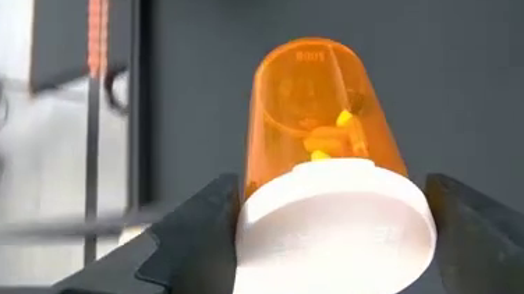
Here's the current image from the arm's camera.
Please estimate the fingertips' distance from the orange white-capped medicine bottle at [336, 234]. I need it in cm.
2.1 centimeters
